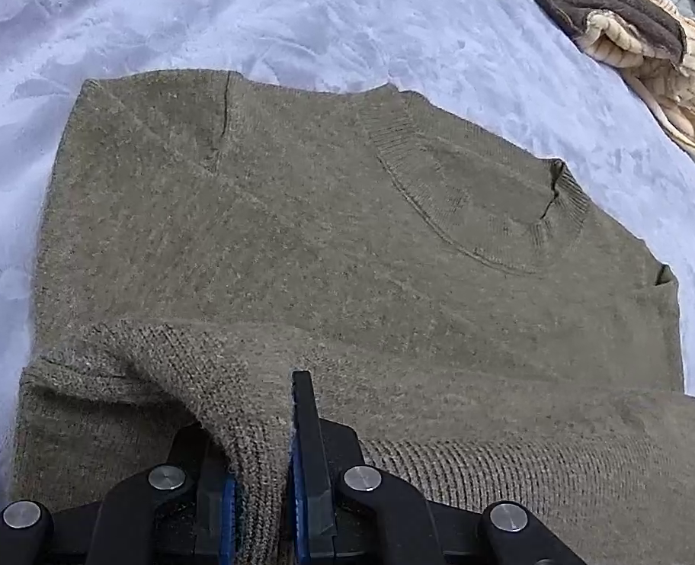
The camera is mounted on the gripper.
### Next, the distance between the olive knit sweater seen at 300,234 and pixel 33,162.
0.122 m or so.

### What depth would a depth sensor at the camera report for the olive knit sweater seen at 300,234?
It's 0.201 m away.

### How far does pixel 310,40 lie from the point of view of this shot?
Pixel 310,40 sits about 0.253 m away.

### Which is the more faraway one, pixel 648,270 or pixel 379,280?
Pixel 648,270 is further away.

### need distance pixel 648,270 to pixel 578,164
Roughly 0.102 m.

### Tell me whether pixel 311,88 is closer to the camera than pixel 578,164.
Yes.

### Range to pixel 56,237?
Pixel 56,237 sits about 0.146 m away.

